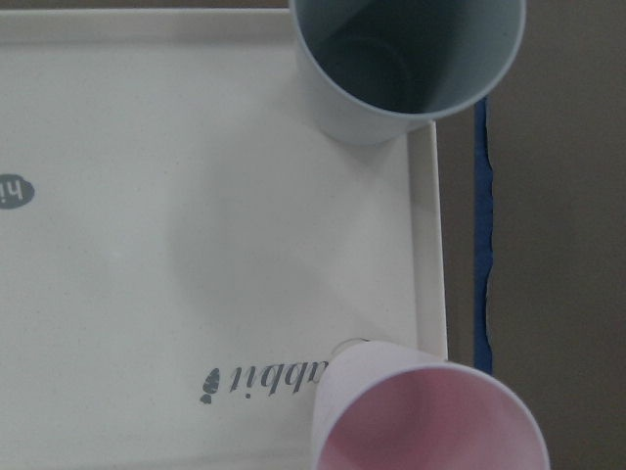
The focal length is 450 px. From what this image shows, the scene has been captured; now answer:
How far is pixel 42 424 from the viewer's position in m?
0.21

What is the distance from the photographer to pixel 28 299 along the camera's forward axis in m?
0.21

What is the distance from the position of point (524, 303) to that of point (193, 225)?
0.564ft

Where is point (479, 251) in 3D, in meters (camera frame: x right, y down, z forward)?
(0.085, 0.007, 0.233)

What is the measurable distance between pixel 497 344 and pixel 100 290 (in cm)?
19.8

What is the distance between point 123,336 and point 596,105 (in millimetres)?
267

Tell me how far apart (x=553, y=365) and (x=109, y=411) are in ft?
0.73

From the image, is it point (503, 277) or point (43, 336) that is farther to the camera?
point (503, 277)

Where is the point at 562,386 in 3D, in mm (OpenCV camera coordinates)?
(129, 77, 235)

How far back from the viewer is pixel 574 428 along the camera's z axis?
0.23 metres

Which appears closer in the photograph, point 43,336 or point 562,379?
point 43,336

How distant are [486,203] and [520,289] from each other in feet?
0.16

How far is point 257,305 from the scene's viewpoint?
0.22 meters

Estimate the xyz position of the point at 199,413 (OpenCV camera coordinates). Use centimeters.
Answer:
(-5.5, 8.4, 21.7)

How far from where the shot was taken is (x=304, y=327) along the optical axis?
0.22 m

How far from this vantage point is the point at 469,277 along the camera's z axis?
0.760ft

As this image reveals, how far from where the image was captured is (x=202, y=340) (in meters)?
0.22

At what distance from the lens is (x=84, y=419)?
0.21m

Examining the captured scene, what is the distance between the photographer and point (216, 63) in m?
0.22

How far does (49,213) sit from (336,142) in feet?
0.46
